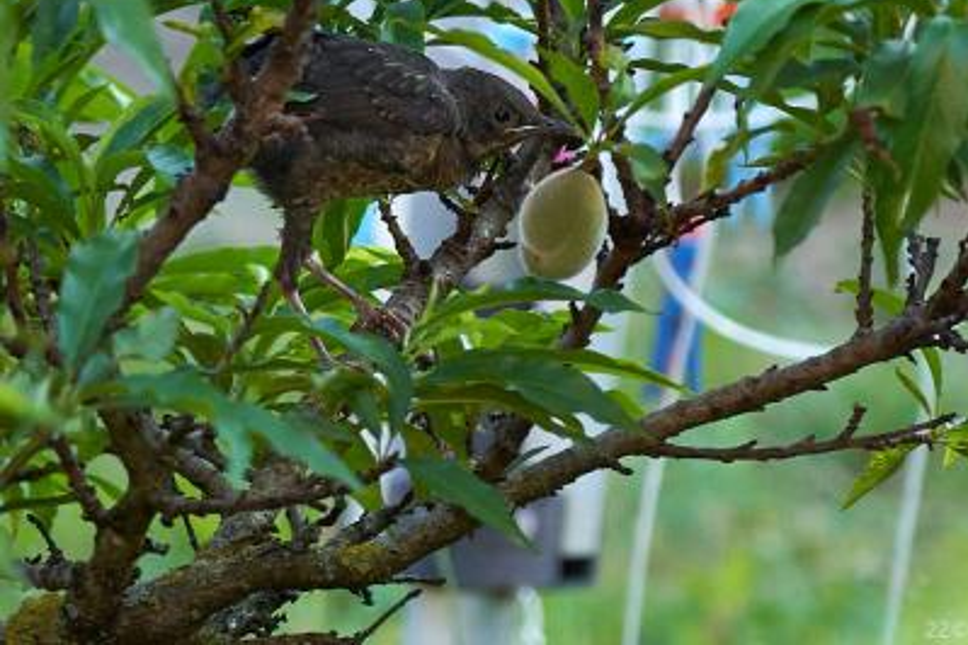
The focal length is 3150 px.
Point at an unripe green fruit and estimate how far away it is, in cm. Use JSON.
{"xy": [564, 224], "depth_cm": 119.8}
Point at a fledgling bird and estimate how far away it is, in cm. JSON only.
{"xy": [379, 134], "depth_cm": 131.9}
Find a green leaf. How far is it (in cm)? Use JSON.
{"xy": [236, 423], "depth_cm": 99.5}
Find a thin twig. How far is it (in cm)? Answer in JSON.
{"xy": [804, 444], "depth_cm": 120.1}
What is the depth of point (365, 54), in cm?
128.9
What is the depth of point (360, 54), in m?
1.29
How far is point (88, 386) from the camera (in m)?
1.00
